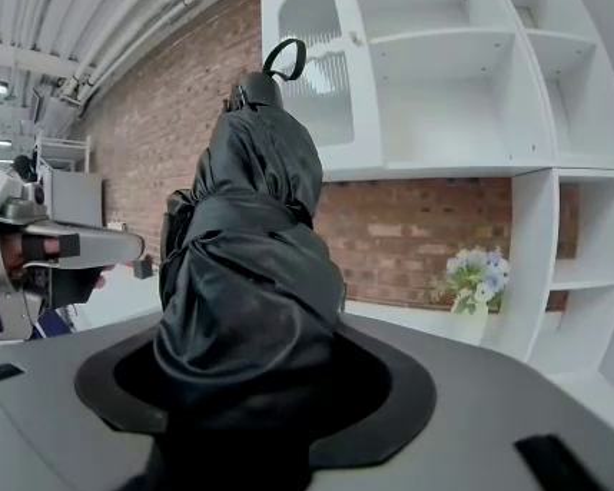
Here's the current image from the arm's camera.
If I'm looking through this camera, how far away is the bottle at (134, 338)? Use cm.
Not visible
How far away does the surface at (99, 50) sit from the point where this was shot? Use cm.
Approx. 84.1 cm
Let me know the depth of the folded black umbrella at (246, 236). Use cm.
Approx. 8.1 cm
